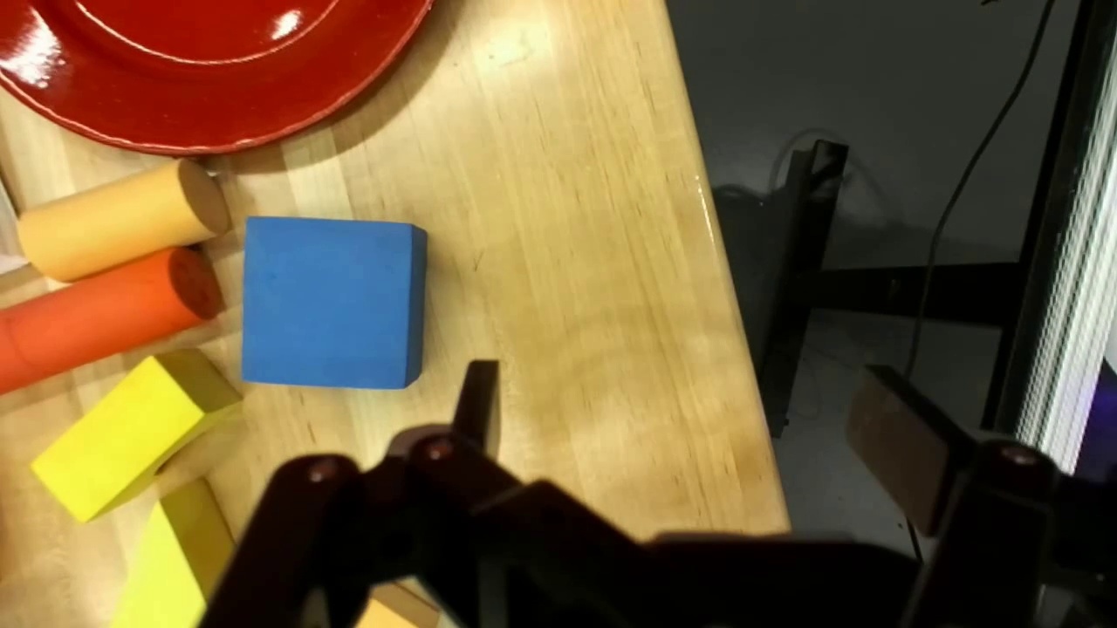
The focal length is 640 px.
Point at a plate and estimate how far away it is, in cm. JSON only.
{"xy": [214, 108], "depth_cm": 31.1}
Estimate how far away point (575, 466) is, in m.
0.333
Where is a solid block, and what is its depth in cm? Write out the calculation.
Pixel: (327, 300)
Endpoints: (330, 387), (336, 219)
Size in the image = sqrt((336 - 330)^2 + (387 - 219)^2) = 168 px
Physical size: about 7.6 cm
Distance from the camera = focal length * physical size / size in the image = 640 * 7.6 / 168 = 29.0 cm
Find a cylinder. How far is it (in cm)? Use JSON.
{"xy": [97, 317], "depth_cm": 28.9}
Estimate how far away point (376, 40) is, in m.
0.311
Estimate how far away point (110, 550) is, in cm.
33.6
